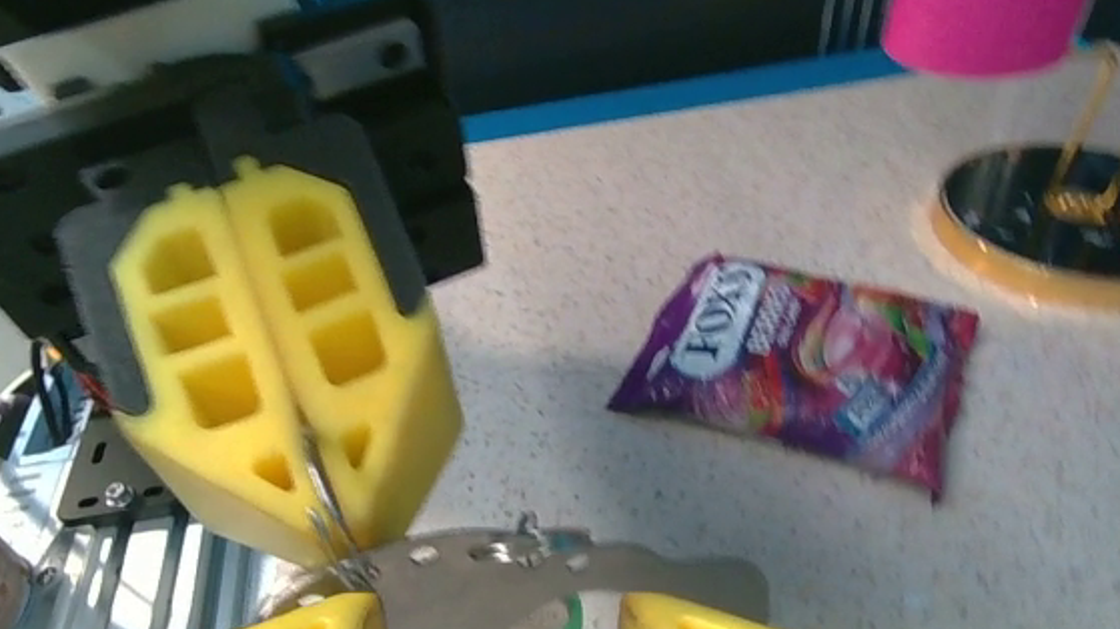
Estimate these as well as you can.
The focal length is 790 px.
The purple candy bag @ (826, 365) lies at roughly 397 mm from the camera.
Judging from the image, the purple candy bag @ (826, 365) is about 161 mm long.
